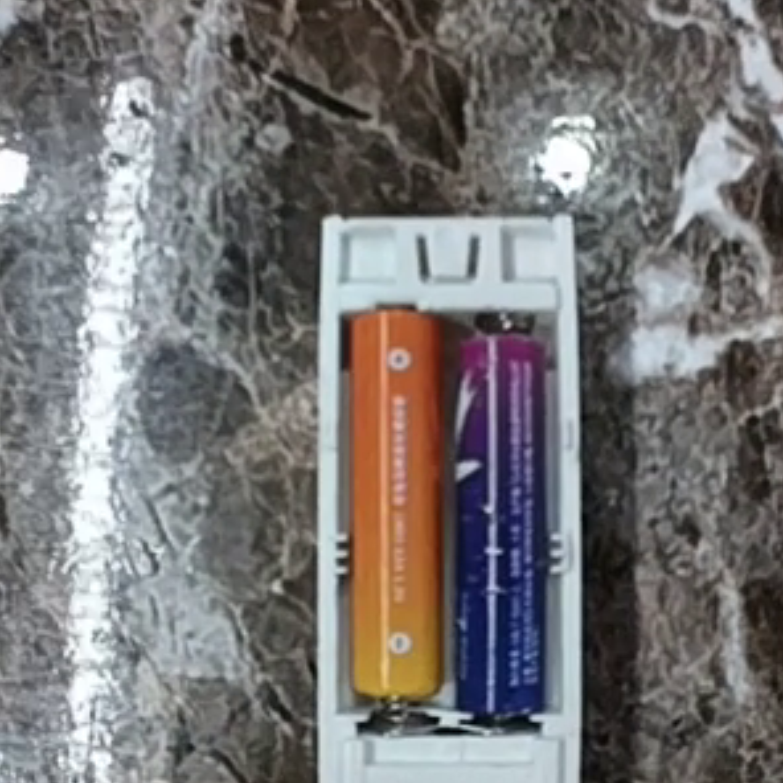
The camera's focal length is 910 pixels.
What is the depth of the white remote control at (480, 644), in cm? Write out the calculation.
Real size ≈ 2.9 cm
Endpoints: (318, 644), (580, 644)
Size in the image = 580 - 318 = 262 px
Depth = focal length · real size / size in the image = 910 · 2.9 / 262 = 10.1 cm
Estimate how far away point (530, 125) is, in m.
0.126
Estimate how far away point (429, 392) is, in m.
0.100
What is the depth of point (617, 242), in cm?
12.4
